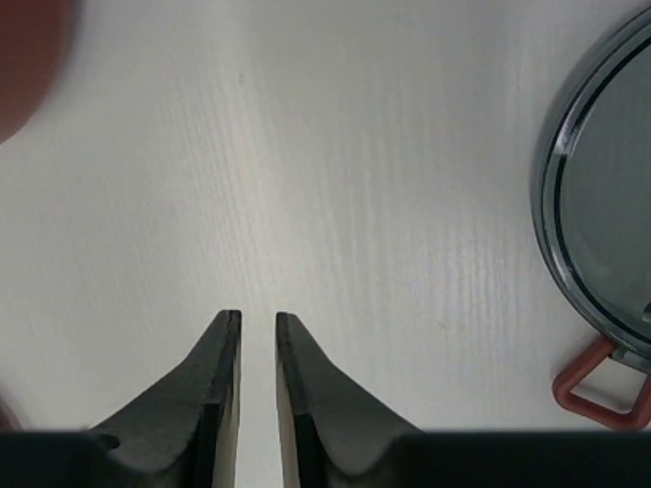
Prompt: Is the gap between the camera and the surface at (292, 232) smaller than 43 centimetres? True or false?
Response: True

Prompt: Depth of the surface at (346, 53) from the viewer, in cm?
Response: 23.8

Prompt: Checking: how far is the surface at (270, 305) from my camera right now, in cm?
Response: 28.4

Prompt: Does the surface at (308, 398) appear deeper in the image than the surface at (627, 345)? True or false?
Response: False

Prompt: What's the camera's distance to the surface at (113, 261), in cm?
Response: 29.0

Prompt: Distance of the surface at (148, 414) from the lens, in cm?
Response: 8.4

